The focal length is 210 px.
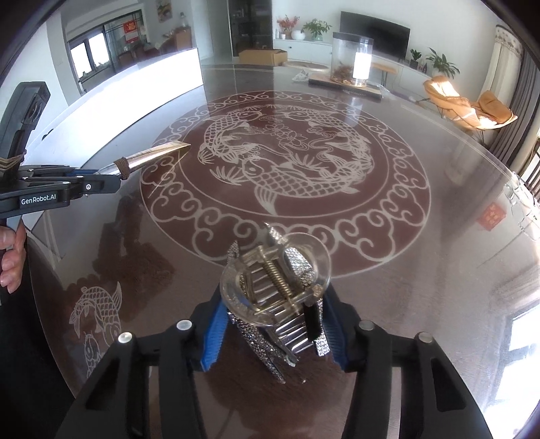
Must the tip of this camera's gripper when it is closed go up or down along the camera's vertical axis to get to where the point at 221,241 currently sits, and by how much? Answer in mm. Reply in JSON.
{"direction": "up", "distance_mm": 29}

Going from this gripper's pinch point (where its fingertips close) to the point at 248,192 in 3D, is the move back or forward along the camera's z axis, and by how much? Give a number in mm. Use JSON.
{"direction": "forward", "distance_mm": 49}

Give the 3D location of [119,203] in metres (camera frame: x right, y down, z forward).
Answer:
(-0.169, -0.031, 0.181)

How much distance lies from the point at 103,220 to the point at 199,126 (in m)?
0.178

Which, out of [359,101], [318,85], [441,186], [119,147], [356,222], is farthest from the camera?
[318,85]

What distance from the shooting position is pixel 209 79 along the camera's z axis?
402mm

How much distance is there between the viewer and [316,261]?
11.2cm

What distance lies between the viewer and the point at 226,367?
10.5cm

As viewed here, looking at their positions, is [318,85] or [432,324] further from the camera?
[318,85]

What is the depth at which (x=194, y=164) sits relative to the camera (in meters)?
0.205

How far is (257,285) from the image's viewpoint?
0.347ft

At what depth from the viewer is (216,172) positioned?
19.5 centimetres

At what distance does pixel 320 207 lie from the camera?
0.168 meters

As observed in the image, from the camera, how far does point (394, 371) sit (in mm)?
96

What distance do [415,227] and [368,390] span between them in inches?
6.23

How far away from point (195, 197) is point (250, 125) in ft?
0.435

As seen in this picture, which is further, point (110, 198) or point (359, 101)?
point (359, 101)

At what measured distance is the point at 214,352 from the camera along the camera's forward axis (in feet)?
0.253

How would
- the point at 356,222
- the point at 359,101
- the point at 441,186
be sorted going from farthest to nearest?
the point at 359,101 → the point at 441,186 → the point at 356,222

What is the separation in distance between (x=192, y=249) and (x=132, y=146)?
229 millimetres

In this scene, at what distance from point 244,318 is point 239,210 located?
0.095m

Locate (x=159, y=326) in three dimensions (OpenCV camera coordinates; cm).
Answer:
(-7.9, 6.5, 11.7)

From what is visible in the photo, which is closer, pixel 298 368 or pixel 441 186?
pixel 298 368

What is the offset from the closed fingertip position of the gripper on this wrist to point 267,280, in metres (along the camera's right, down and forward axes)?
(-0.004, -0.011, -0.022)

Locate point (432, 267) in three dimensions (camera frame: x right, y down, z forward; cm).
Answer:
(13.2, 3.0, 13.4)

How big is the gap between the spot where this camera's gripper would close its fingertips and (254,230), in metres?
0.049

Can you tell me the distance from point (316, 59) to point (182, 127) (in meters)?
2.851
